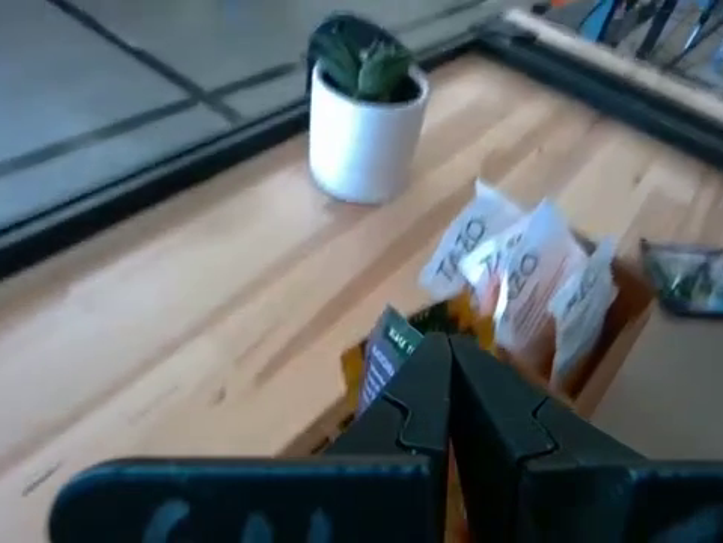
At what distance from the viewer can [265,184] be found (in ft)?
1.128

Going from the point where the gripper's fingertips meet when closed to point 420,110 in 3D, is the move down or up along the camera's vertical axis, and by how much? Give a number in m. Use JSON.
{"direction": "up", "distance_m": 0.121}

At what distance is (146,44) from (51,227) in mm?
2304

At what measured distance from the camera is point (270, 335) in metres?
0.262

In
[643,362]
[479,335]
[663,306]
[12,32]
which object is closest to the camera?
[479,335]

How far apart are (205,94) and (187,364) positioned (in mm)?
2001

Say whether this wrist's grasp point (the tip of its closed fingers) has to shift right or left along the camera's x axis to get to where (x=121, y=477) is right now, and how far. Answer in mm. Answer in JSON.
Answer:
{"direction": "left", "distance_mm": 38}

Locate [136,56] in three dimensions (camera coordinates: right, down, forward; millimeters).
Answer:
(-936, -899, 2141)

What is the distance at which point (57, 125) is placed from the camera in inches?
68.91

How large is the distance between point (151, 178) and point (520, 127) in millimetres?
319

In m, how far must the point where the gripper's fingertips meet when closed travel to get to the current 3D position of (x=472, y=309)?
0.093

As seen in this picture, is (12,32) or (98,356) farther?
(12,32)

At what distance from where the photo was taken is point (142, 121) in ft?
6.042

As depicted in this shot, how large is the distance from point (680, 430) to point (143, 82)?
7.235 ft

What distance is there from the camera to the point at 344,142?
0.313 meters

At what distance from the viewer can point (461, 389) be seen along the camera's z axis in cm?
8.4

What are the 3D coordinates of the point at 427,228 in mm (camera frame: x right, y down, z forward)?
(46, -29, 334)

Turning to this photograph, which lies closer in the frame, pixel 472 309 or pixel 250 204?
pixel 472 309

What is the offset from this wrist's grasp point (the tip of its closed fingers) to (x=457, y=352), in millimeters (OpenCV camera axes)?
(-2, -5, -14)

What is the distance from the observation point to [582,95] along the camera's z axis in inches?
19.74

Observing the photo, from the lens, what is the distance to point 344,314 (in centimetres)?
27.6

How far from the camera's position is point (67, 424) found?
22.0cm

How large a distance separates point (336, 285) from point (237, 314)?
0.058 metres

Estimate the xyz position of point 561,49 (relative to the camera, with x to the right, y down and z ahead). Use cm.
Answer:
(23.2, -25.9, 54.7)

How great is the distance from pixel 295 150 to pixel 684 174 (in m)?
0.356

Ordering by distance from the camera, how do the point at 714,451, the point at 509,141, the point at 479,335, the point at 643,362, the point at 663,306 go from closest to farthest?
the point at 479,335 < the point at 714,451 < the point at 643,362 < the point at 663,306 < the point at 509,141

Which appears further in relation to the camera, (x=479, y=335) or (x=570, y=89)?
(x=570, y=89)
